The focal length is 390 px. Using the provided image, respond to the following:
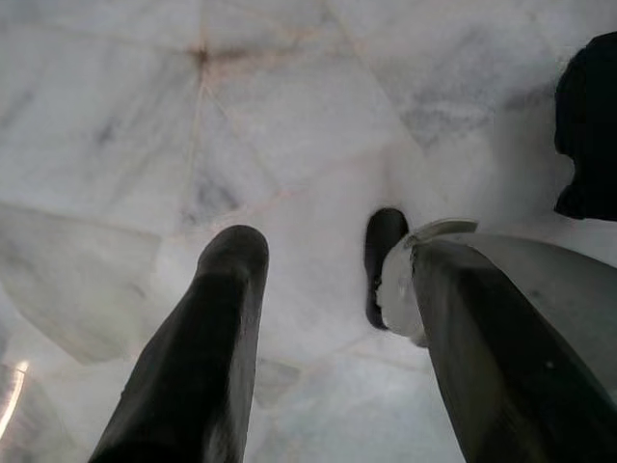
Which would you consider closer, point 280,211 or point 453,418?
point 453,418

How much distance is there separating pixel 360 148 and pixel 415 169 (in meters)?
0.095

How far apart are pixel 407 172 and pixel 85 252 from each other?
56.5 centimetres

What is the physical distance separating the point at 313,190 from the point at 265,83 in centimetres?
19.2

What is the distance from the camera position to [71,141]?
67.5 centimetres

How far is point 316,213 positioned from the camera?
64.0 centimetres

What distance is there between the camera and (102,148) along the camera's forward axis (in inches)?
26.38

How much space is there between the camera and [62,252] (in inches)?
26.93

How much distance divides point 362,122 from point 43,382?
718 mm

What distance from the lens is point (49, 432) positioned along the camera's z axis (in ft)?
2.295

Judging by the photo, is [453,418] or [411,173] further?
[411,173]

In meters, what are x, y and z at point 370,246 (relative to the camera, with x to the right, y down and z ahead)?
(0.091, 0.024, 0.610)

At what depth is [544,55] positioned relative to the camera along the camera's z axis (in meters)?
0.607

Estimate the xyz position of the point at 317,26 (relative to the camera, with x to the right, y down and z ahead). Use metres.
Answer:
(0.009, -0.329, 0.627)

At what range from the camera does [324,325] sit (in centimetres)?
64.7

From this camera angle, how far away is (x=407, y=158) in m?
0.626

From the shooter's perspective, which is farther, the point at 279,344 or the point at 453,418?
the point at 279,344

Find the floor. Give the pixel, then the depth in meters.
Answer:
[193,117], 0.652 meters
